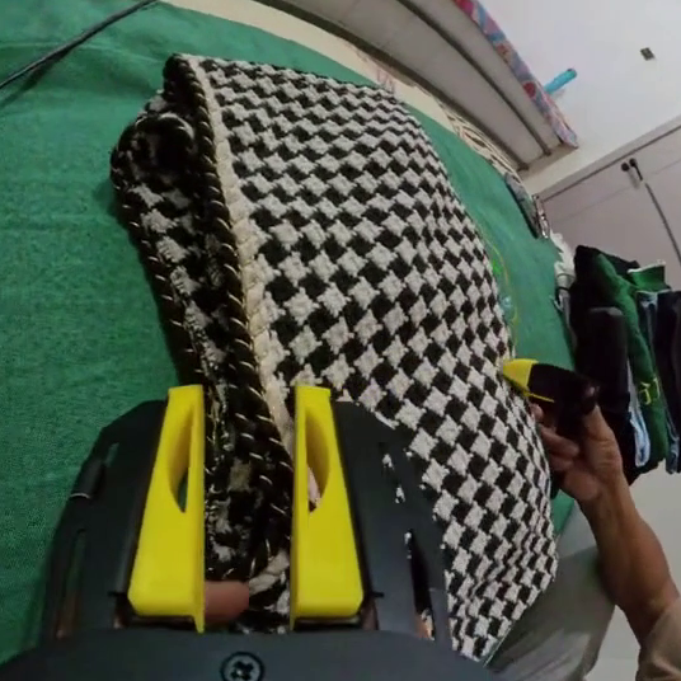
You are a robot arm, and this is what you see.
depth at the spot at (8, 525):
8.2 cm.
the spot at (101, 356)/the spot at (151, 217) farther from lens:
The spot at (151, 217).
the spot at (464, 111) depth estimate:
145.8 cm.
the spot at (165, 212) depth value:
16.6 cm.
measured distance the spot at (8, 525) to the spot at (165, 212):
16.5 cm.
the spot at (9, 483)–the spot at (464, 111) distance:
189.8 cm.
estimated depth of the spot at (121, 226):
15.8 cm.
